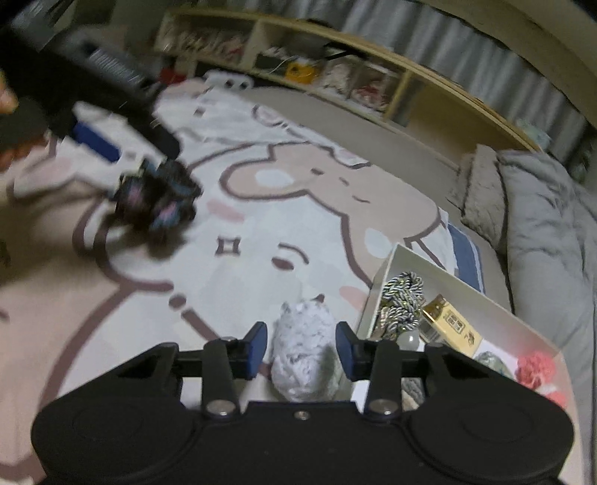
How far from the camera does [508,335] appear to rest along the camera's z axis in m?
0.274

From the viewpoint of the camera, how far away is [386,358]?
3.14 inches

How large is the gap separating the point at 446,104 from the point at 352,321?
122.6 centimetres

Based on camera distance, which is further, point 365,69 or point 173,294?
point 365,69

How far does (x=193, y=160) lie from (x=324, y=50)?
96.8 centimetres

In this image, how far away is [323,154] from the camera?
51.0cm

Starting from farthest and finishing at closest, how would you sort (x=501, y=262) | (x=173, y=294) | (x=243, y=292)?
(x=501, y=262), (x=243, y=292), (x=173, y=294)

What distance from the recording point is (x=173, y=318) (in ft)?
0.601

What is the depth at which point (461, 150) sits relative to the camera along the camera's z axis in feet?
3.497

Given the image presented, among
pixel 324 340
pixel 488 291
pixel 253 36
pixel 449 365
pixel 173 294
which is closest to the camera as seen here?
pixel 449 365

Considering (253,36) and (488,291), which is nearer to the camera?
(488,291)

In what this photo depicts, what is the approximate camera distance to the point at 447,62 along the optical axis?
3.026 ft

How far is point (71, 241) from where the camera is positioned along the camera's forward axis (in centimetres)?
17.7

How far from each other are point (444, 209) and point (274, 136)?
0.456 m

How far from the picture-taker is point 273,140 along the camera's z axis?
0.477 metres

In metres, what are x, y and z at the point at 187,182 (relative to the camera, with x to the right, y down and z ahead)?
(-0.104, -0.069, 0.225)

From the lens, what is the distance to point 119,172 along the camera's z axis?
0.864 ft

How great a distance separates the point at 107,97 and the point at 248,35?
139.2cm

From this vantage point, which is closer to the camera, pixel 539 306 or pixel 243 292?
pixel 243 292

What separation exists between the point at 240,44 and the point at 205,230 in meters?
1.301

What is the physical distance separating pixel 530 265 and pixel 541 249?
0.058 metres

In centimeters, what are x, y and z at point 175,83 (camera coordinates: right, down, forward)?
(-71.4, -97.5, 118.7)

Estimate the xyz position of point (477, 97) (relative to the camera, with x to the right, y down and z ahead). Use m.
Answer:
(0.796, -0.745, 0.931)
